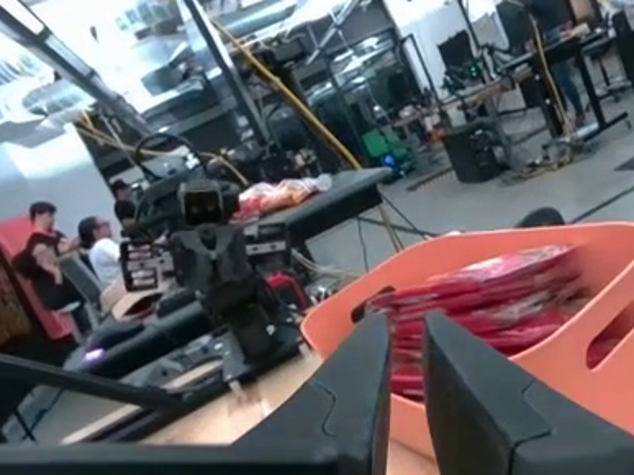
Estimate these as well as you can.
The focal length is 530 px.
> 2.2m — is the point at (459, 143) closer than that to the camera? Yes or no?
no
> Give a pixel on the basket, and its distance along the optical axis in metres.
(561, 354), 0.3m
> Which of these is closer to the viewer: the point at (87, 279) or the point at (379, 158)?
the point at (87, 279)
